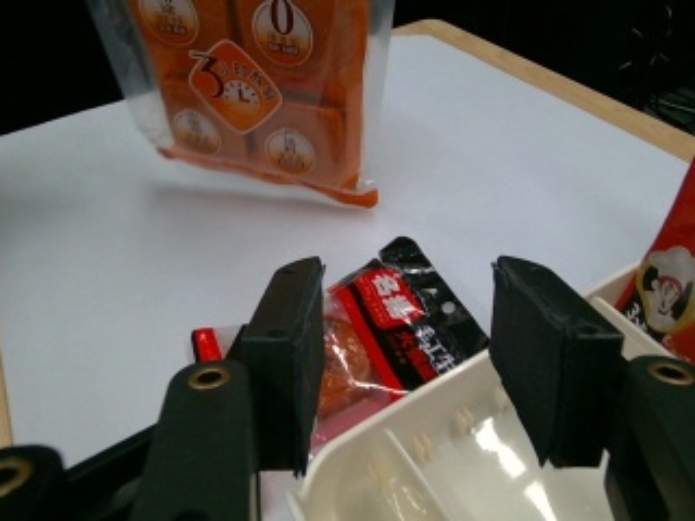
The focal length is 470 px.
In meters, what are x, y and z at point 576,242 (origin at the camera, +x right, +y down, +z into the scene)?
(0.162, -0.013, 0.326)

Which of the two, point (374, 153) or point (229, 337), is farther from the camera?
point (374, 153)

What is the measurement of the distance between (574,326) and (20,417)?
29.8cm

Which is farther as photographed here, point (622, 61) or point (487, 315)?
point (622, 61)

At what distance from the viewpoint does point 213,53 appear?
0.292m

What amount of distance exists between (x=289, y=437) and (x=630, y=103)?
1.942m

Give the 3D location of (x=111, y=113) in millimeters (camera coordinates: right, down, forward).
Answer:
(-240, -150, 491)

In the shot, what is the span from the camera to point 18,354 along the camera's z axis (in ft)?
0.967

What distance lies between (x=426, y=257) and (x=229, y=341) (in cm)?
14.2

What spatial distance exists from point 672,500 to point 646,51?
1.928 meters

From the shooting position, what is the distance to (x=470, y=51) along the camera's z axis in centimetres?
58.1

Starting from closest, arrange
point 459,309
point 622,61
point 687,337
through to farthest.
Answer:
point 687,337 < point 459,309 < point 622,61

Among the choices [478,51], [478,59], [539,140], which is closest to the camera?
[539,140]

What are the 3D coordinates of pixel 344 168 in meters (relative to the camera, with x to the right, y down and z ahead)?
(-0.002, -0.064, 0.328)

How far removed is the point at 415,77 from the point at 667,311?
0.377m

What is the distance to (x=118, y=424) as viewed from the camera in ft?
0.844

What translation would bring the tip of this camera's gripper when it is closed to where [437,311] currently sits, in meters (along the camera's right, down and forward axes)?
(0.040, 0.024, 0.168)

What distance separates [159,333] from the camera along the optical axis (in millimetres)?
298

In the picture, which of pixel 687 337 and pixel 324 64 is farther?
pixel 324 64

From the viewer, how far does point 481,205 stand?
0.359 meters

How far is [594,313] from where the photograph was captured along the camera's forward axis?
0.076 m

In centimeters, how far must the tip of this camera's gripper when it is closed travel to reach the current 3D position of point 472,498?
15.4

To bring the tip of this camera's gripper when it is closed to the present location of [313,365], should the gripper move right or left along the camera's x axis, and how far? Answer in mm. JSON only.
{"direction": "left", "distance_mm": 20}

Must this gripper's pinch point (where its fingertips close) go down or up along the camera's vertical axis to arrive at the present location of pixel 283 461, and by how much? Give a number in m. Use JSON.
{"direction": "down", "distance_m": 0.024}

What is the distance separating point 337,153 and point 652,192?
247 millimetres

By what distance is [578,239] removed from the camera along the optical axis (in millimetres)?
327

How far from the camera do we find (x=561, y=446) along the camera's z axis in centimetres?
7.5
